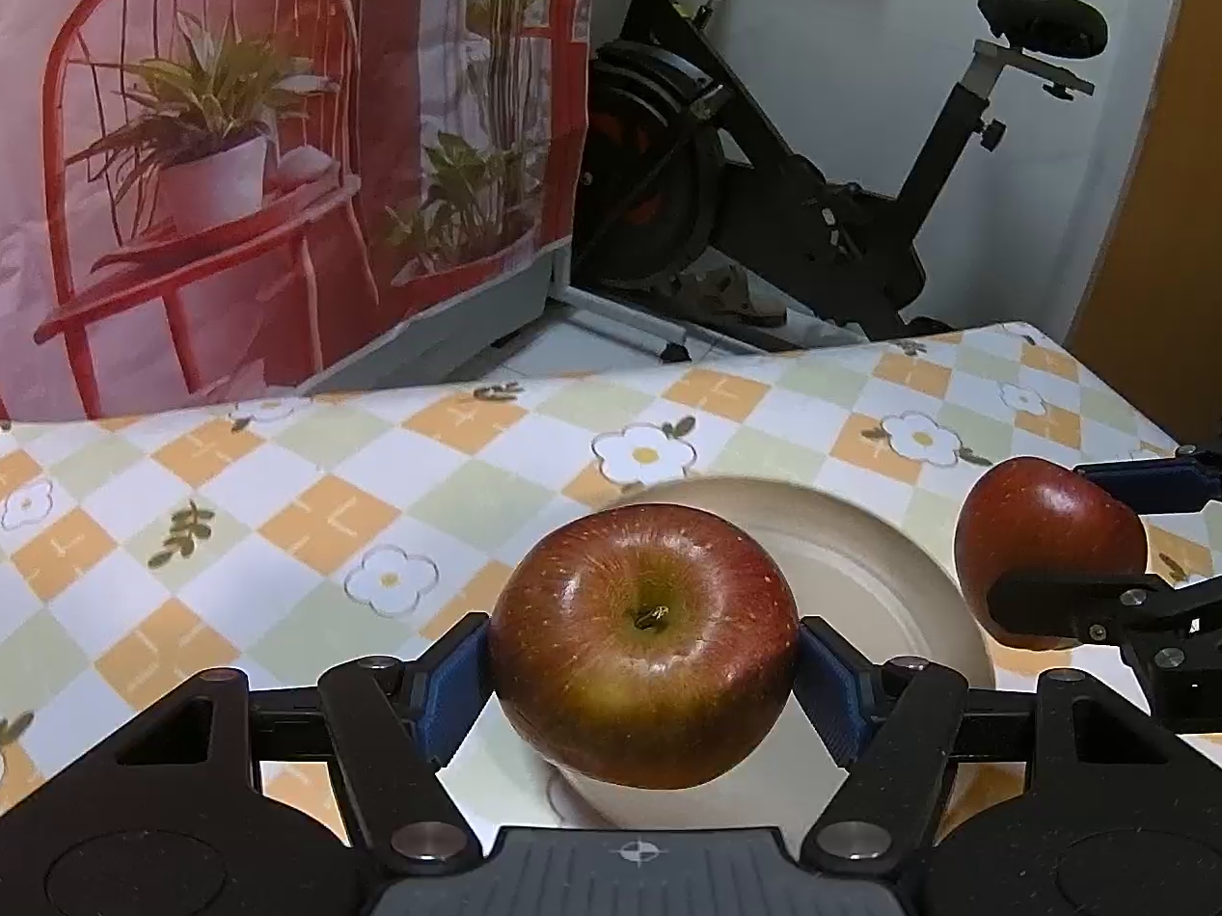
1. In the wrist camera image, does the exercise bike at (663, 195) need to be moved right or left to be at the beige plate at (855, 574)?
right
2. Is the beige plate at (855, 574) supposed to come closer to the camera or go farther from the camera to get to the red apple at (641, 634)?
closer
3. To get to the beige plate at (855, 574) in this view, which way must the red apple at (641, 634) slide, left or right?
right
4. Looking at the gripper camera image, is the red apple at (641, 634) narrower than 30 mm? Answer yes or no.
No
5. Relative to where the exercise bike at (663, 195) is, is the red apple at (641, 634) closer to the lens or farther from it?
closer
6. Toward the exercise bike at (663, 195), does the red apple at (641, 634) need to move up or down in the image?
up
